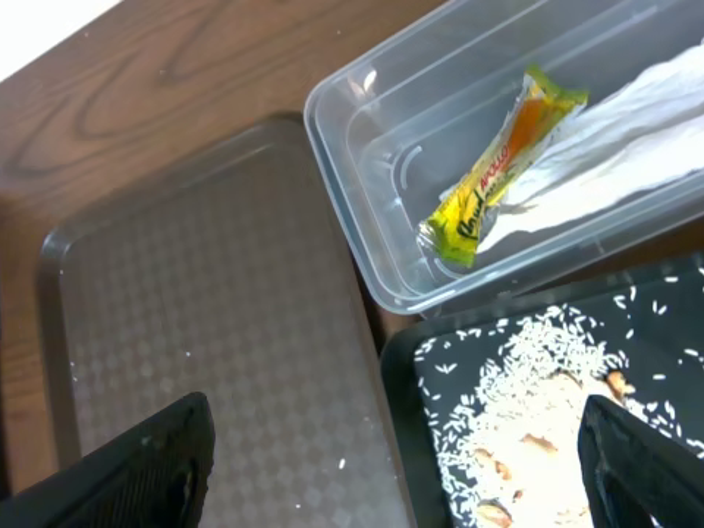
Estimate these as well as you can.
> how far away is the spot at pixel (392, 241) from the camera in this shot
0.327 m
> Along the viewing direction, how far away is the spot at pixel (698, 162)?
0.250 m
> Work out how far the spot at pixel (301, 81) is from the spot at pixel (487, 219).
0.199 m
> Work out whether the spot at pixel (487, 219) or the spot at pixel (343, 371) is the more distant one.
the spot at pixel (343, 371)
